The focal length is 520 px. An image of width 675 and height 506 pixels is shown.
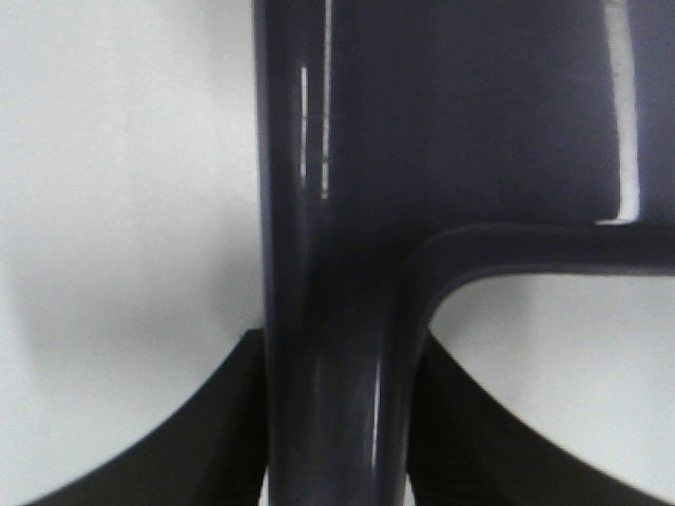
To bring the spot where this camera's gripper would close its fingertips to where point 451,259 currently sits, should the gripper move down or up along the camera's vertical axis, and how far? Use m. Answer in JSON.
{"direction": "up", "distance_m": 0.025}

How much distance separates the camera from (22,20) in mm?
92

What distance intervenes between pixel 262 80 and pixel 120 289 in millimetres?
52

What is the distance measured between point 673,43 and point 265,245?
0.091 m

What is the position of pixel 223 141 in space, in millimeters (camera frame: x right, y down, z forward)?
(-21, -17, 99)

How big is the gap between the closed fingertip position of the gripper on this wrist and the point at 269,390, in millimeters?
16

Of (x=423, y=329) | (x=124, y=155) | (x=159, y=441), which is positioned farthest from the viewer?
(x=423, y=329)

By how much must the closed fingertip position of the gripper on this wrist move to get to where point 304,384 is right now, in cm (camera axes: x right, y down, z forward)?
(-0.7, 0.4, 0.1)

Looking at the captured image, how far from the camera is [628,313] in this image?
110 mm

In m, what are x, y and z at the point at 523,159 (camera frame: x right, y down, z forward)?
(0.040, -0.015, 0.112)

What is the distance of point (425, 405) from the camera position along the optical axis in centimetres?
9.9

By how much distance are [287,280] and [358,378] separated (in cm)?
2.9

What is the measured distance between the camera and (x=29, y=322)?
0.111m

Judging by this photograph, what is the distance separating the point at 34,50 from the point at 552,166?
103 millimetres

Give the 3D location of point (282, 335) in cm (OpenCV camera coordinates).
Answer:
(-1.2, 2.4, 12.0)

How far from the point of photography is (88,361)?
0.372 feet

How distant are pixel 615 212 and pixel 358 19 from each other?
70mm

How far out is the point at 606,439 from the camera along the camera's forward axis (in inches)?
4.59

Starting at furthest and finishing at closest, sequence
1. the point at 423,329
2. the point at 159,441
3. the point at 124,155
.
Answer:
1. the point at 423,329
2. the point at 124,155
3. the point at 159,441

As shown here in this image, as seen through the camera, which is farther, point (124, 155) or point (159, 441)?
point (124, 155)

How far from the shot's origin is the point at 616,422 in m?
0.115

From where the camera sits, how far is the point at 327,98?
0.106 metres

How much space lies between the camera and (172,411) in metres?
0.118

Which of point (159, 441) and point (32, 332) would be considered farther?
point (32, 332)

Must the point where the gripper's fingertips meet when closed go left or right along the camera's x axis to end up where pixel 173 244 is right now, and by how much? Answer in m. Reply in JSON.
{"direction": "left", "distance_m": 0.032}

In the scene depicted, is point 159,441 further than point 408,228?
No

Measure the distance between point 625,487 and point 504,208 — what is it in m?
0.063
